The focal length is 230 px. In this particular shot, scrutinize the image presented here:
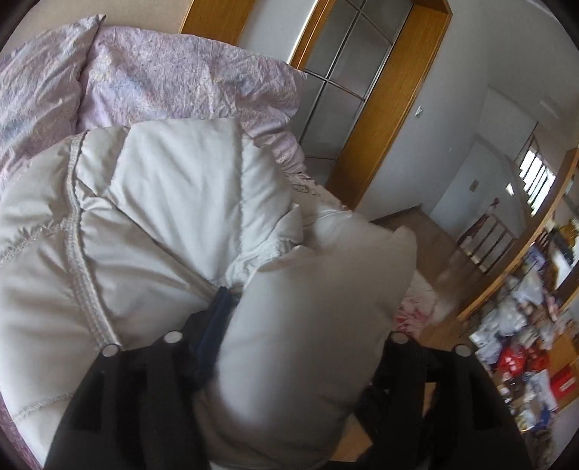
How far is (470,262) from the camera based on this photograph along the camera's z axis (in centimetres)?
295.6

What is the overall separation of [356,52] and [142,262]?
4.798 ft

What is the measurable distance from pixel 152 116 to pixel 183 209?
340mm

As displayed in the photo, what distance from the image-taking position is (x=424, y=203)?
338.3 cm

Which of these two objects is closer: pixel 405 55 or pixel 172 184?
pixel 172 184

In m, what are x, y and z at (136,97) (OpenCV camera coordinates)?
(-0.272, -0.246, 0.288)

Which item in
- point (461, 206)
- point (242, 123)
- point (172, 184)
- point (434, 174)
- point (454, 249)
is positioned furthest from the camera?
point (461, 206)

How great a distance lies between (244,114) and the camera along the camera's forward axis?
44.1 cm

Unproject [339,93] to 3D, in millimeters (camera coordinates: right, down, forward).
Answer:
(300, -846, 1171)

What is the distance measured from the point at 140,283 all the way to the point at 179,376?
3.09 inches

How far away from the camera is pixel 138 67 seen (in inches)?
10.56

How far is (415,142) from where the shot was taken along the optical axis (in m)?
1.57

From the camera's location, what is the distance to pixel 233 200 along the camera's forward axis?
0.12 metres

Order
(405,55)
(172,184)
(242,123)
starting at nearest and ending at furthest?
1. (172,184)
2. (242,123)
3. (405,55)

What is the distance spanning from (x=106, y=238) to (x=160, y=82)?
1.185 feet

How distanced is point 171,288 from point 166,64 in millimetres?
432

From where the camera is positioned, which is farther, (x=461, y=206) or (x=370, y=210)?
(x=461, y=206)

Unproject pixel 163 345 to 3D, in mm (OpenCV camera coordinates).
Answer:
(-47, 41, 70)

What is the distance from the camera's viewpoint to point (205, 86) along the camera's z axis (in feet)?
1.18

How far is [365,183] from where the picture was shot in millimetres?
1509

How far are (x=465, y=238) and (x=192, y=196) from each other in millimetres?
4615

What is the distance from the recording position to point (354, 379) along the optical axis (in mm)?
68

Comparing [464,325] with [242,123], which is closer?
[242,123]
